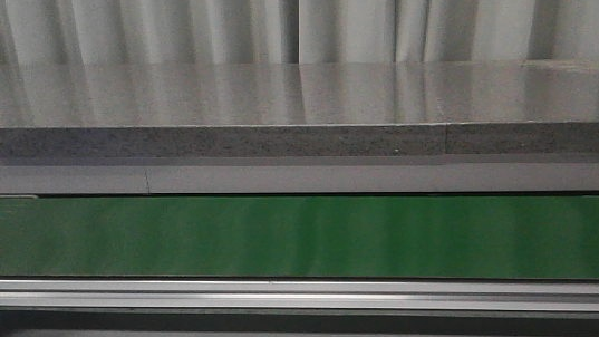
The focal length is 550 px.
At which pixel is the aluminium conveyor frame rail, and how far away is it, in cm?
(443, 296), 36.0 cm
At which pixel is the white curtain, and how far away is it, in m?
(42, 22), 1.261 m
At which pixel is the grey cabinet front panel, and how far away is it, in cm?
(472, 174), 67.9 cm
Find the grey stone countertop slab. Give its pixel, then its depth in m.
(228, 108), 1.290 m
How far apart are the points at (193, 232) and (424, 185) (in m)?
0.346
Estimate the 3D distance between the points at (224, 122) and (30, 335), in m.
0.331
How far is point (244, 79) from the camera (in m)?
1.292
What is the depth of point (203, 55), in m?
1.322
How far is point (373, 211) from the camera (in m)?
0.460
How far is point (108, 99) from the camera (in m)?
1.297
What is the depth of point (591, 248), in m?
0.387
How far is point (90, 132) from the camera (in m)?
0.663
